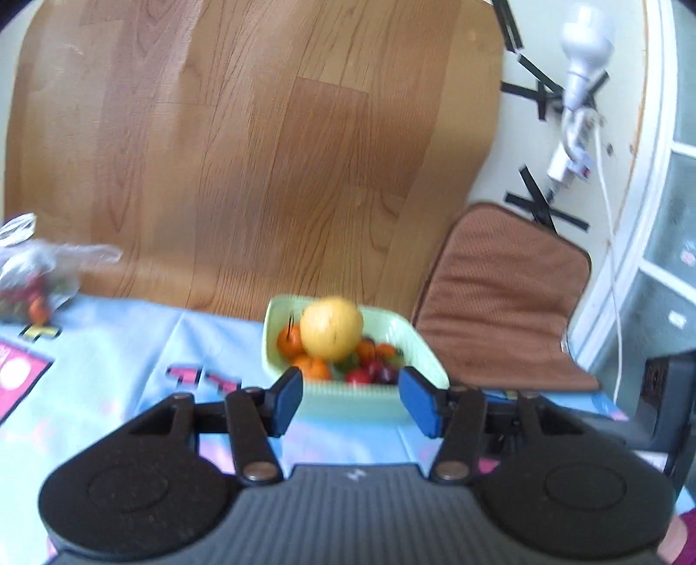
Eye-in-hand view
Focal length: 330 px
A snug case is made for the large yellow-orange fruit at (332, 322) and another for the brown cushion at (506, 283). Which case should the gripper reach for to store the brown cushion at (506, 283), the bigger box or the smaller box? The bigger box.
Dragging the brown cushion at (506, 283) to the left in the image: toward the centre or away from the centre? Toward the centre.
